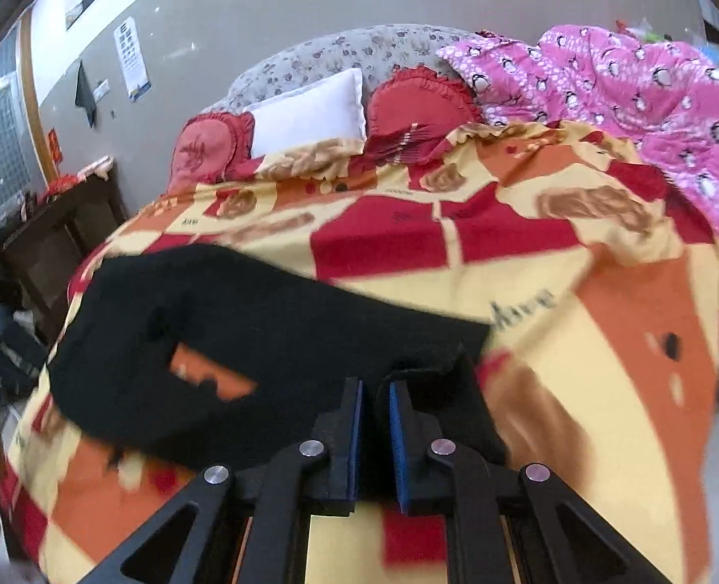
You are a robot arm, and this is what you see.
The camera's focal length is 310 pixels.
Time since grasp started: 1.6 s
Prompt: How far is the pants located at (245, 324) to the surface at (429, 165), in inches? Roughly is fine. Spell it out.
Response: Twenty-two inches.

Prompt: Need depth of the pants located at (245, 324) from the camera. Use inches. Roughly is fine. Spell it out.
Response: Eleven inches.

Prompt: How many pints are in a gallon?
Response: There are 8 pints in a gallon.

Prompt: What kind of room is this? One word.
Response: Bedroom

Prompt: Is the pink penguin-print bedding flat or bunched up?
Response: Bunched up

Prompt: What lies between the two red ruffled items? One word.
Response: Pillow

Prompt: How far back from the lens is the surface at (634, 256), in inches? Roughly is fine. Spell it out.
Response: Ten inches.

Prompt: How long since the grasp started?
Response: 1.6 seconds

